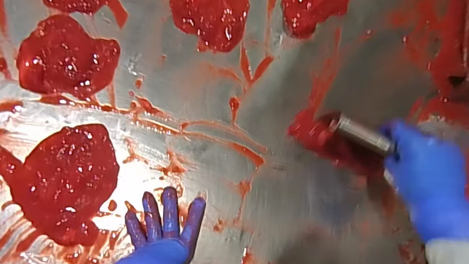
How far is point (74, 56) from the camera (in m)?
0.547
